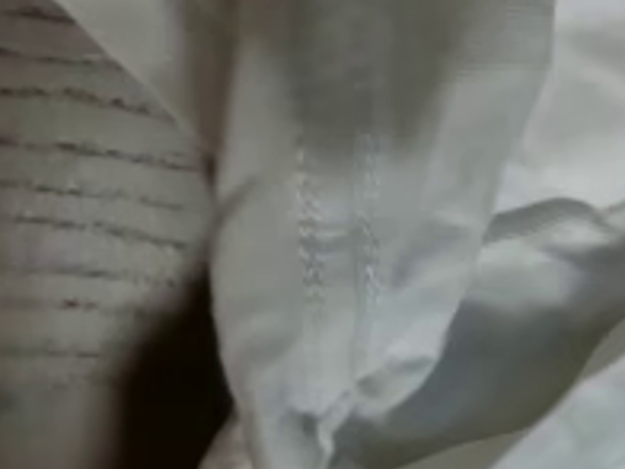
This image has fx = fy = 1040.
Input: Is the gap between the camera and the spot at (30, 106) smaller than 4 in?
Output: no
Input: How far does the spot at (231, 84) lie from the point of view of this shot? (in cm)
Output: 11.6 cm
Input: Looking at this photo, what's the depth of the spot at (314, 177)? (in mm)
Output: 118 mm
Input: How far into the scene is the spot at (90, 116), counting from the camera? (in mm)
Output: 150 mm
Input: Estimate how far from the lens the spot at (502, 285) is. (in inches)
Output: 5.8 in
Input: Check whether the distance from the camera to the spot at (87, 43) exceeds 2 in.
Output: yes
